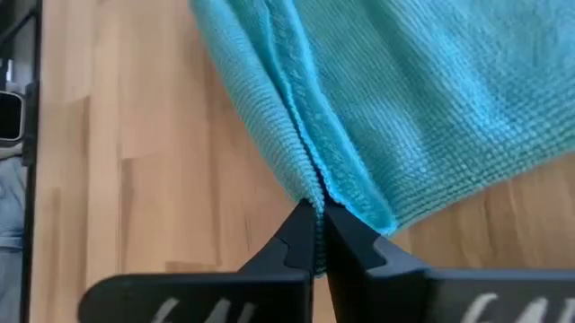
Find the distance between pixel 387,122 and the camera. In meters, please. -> Close to 0.104 meters.
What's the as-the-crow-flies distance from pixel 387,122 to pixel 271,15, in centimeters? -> Roughly 7.2 centimeters in a straight line.
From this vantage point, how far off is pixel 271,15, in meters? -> That's 0.130 meters.
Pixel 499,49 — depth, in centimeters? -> It's about 8.9 centimeters away.
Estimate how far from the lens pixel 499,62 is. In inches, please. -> About 3.5 inches.
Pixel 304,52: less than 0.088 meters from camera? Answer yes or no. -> No
